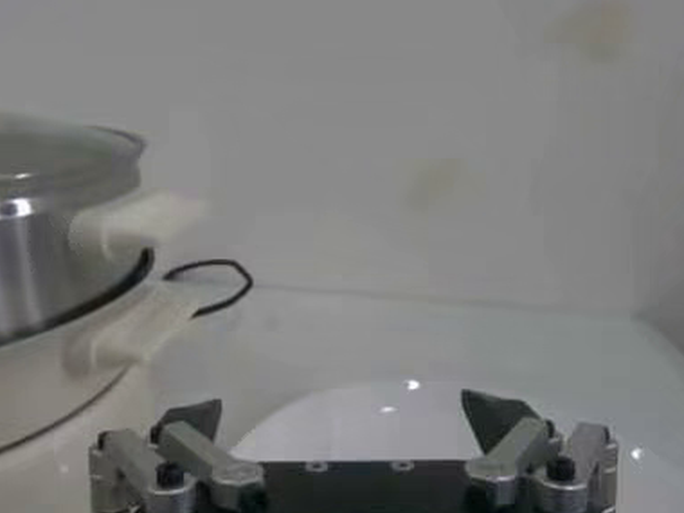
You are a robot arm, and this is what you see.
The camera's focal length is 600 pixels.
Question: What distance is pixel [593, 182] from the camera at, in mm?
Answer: 681mm.

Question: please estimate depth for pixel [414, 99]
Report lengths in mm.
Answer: 664mm from the camera.

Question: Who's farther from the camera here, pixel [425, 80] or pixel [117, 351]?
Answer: Pixel [425, 80] is deeper.

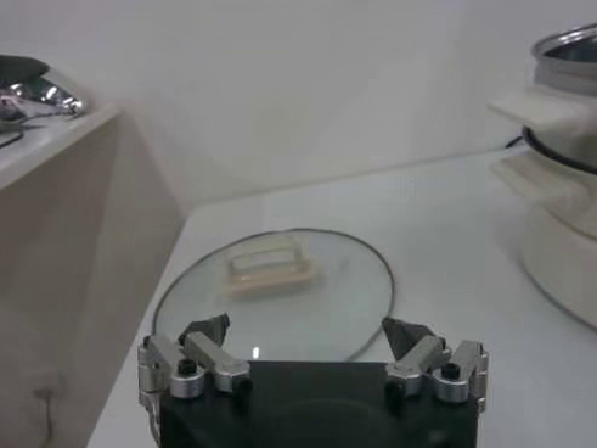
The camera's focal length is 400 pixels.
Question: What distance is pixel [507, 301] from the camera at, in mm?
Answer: 397mm.

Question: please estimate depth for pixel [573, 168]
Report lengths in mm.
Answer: 297mm from the camera.

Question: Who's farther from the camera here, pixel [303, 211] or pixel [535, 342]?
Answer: Pixel [303, 211] is deeper.

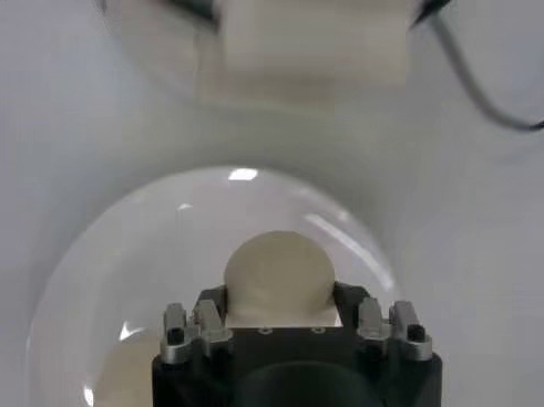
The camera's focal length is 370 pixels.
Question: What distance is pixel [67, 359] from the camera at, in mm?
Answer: 281mm.

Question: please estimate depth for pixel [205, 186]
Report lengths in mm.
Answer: 305mm from the camera.

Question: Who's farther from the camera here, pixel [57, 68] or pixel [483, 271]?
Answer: Pixel [483, 271] is deeper.

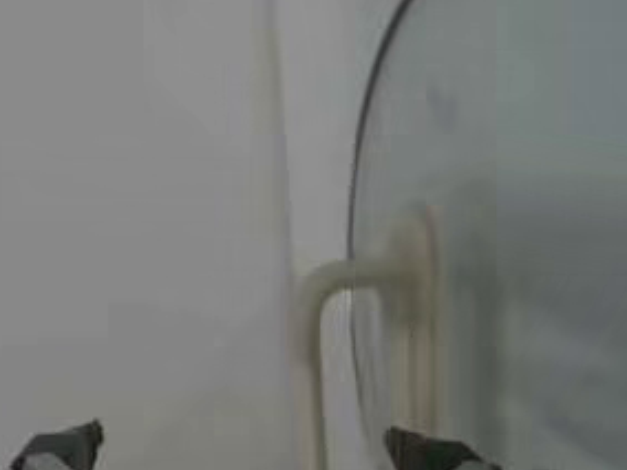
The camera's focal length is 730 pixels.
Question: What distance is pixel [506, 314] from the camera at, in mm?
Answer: 236mm.

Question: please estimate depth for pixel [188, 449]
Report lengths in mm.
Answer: 541mm from the camera.

